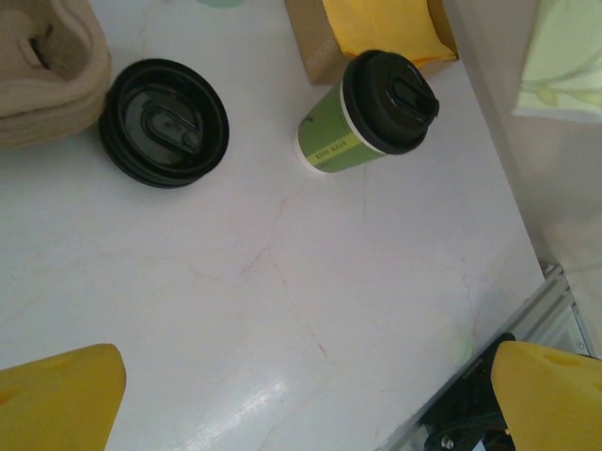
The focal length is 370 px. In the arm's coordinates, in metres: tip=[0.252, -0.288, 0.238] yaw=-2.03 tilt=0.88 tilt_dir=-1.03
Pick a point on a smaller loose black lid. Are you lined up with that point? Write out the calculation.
Smaller loose black lid: pixel (165, 123)
Spot straight below the gripper: (145, 337)
Error right in the picture: about -0.008 m (as if seen from straight overhead; perspective puts the point's pixel right of the landing spot)
Error up in the picture: about 0.158 m
Picture right, in the arm's axes = (cos(yaw), sin(yaw)) = (cos(-2.03), sin(-2.03)) = (-0.443, -0.896)
Picture up, in the arm's axes = (-sin(yaw), cos(yaw)) = (0.896, -0.443)
Move = error right * picture right + error up * picture up = -0.008 * (-0.443, -0.896) + 0.158 * (0.896, -0.443) = (0.145, -0.063) m
Goal = tip + move = (0.252, -0.288) + (0.145, -0.063) = (0.397, -0.351) m
Length of the move = sqrt(0.145^2 + (-0.063)^2) = 0.158 m
Lined up (within 0.02 m)? 0.158 >= 0.02, so no
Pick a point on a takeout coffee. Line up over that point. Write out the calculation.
Takeout coffee: pixel (372, 107)
Spot straight below the gripper: (145, 337)
Error right in the picture: about 0.122 m
Error up in the picture: about 0.166 m
Picture right, in the arm's axes = (cos(yaw), sin(yaw)) = (cos(-2.03), sin(-2.03)) = (-0.443, -0.896)
Picture up, in the arm's axes = (-sin(yaw), cos(yaw)) = (0.896, -0.443)
Move = error right * picture right + error up * picture up = 0.122 * (-0.443, -0.896) + 0.166 * (0.896, -0.443) = (0.095, -0.183) m
Goal = tip + move = (0.252, -0.288) + (0.095, -0.183) = (0.347, -0.471) m
Length of the move = sqrt(0.095^2 + (-0.183)^2) = 0.206 m
Lined up before the move (within 0.02 m)? 0.206 >= 0.02, so no
